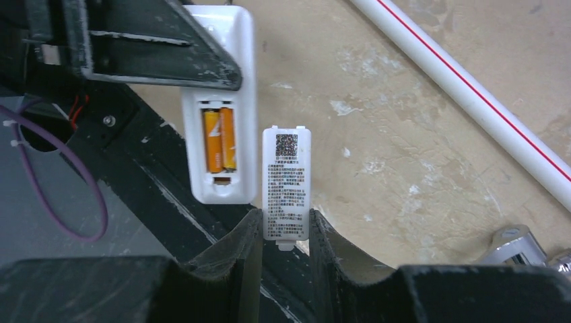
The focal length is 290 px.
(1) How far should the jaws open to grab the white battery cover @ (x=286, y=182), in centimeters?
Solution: 2.3
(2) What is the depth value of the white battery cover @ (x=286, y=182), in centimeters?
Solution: 14.5
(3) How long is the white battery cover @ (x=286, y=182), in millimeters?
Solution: 65
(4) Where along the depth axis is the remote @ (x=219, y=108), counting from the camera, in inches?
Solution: 7.3
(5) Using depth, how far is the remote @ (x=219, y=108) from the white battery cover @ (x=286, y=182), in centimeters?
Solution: 7.4
